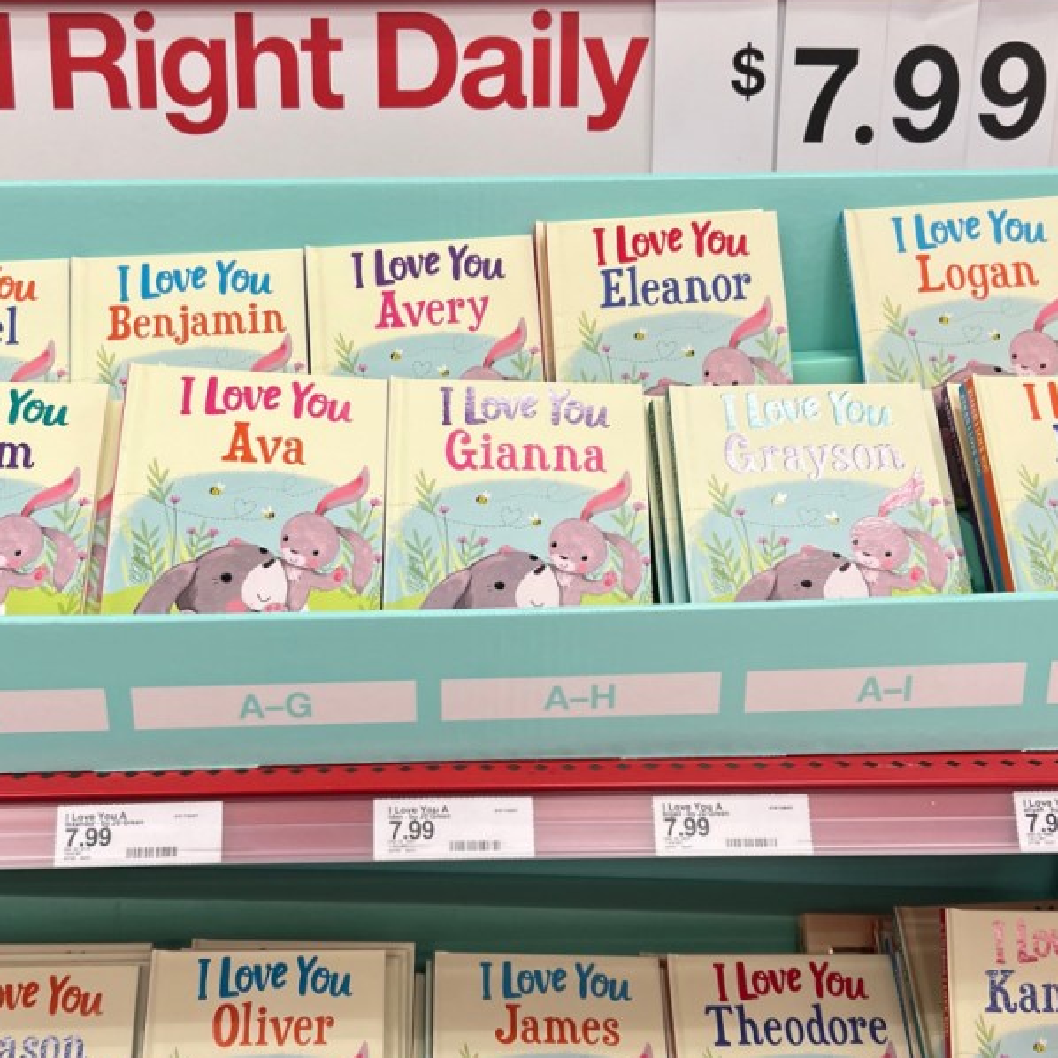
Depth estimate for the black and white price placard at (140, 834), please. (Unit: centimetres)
I'd say 81.4 cm.

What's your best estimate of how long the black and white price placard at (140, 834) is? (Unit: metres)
It's 0.081 m long.

